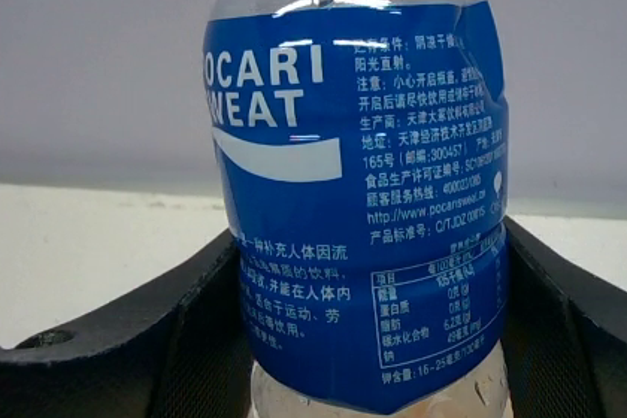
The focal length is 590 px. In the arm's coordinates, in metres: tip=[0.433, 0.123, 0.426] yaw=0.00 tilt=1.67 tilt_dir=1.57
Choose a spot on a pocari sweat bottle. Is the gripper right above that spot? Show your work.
Pocari sweat bottle: pixel (353, 72)
Going straight down, the gripper lands at: (378, 218)
Offset right in the picture ≈ 0.000 m
Offset up in the picture ≈ -0.022 m (measured parallel to the ground, though from here the point appears above the landing spot)
Picture right, in the arm's axes = (cos(yaw), sin(yaw)) = (cos(0.00), sin(0.00)) = (1.000, 0.000)
Picture up, in the arm's axes = (-sin(yaw), cos(yaw)) = (0.000, 1.000)
Move = offset right × picture right + offset up × picture up = 0.000 × (1.000, 0.000) + (-0.022) × (0.000, 1.000) = (0.000, -0.022) m
Target = tip + move = (0.433, 0.123) + (0.000, -0.022) = (0.433, 0.101) m
Distance to move = √(0.000² + (-0.022)²) = 0.022 m
Lined up (within 0.02 m)? 0.022 ≥ 0.02, so no
